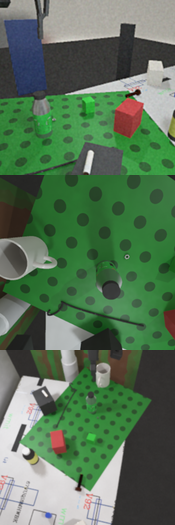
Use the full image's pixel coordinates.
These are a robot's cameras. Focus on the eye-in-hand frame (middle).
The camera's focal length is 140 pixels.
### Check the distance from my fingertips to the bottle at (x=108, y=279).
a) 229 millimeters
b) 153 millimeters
b

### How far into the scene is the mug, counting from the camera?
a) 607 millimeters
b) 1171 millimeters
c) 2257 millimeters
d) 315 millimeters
d

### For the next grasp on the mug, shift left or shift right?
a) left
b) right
a

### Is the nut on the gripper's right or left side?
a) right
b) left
a

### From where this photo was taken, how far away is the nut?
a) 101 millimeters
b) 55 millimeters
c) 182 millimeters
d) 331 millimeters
d

